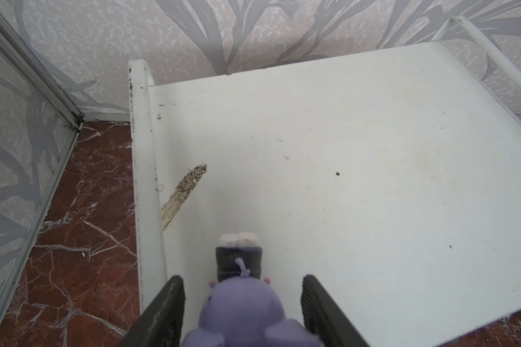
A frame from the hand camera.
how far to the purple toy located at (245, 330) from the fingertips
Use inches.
0.6 inches

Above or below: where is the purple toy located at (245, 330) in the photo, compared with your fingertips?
below

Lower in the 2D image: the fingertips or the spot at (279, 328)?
the spot at (279, 328)

